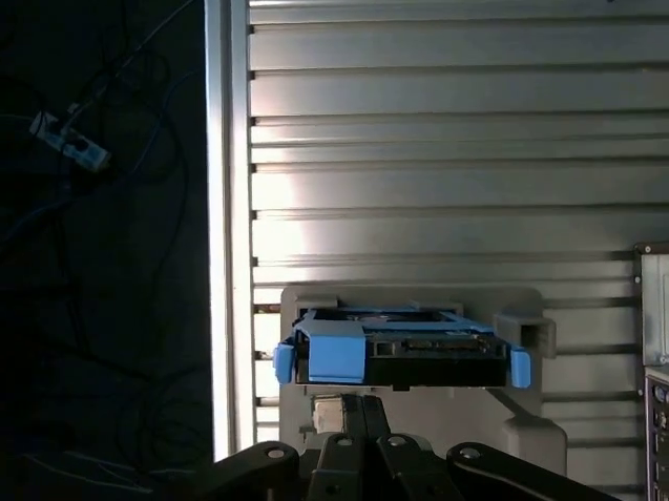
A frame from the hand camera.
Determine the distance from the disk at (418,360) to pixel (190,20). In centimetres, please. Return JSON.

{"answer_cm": 130.2}

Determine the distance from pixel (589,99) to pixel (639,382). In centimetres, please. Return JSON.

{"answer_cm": 24.2}

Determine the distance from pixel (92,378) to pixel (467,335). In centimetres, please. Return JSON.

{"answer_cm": 125.9}

